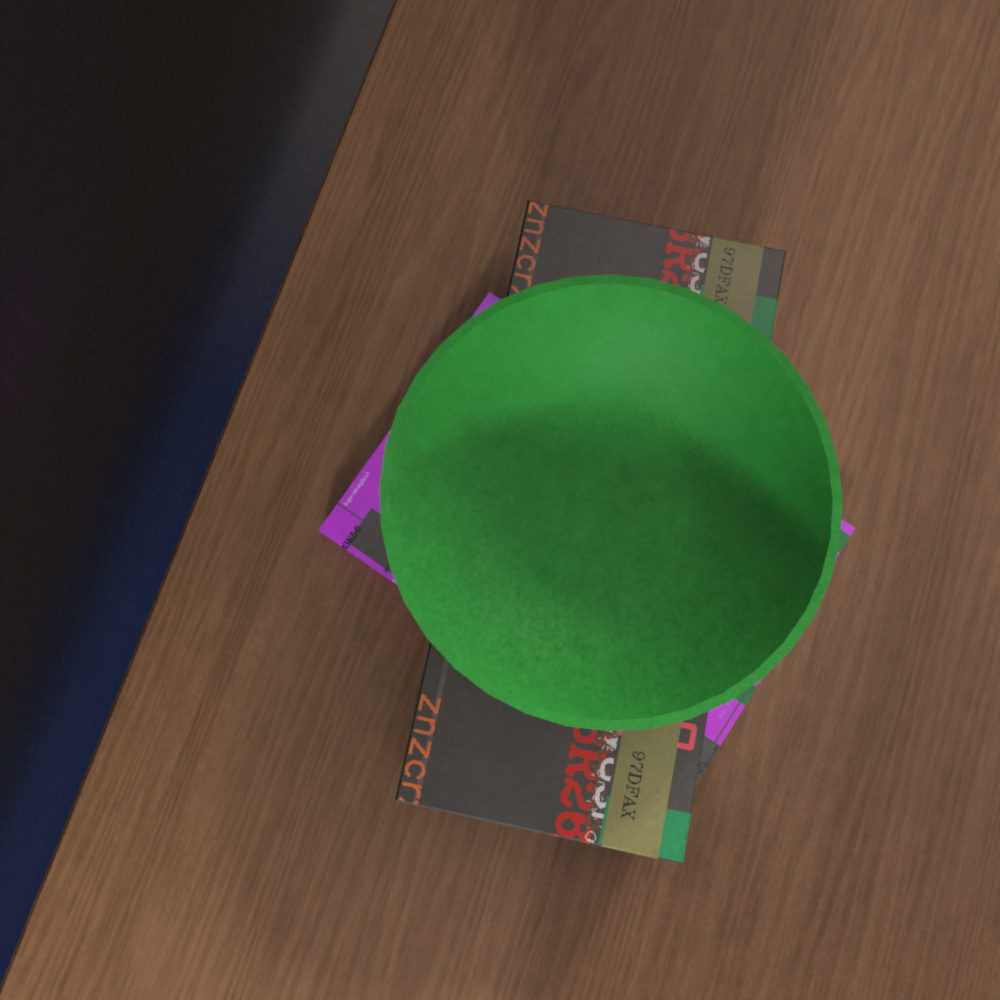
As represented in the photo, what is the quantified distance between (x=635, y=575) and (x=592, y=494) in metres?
0.031

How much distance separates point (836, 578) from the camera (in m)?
0.365

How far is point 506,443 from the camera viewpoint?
1.010 ft

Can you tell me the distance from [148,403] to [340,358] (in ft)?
0.257

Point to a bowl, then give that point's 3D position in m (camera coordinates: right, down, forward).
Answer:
[610, 502], at (0.037, 0.001, 0.306)

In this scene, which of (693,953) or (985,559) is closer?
(693,953)

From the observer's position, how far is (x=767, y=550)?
289mm

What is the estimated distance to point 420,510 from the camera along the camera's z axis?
28.6cm

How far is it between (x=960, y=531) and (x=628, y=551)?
0.158 meters

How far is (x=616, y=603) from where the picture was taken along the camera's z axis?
30.0 cm

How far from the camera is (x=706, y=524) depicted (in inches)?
11.99

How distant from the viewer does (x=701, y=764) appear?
0.344m

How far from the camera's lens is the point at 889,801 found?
0.351m

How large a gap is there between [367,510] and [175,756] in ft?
0.397

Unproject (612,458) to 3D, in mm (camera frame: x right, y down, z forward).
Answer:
(38, -14, 309)

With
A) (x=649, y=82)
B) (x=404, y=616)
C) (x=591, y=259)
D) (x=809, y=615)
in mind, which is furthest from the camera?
(x=649, y=82)

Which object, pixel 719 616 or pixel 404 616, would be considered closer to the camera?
pixel 719 616

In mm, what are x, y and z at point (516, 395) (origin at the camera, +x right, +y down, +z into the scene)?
(6, -35, 304)
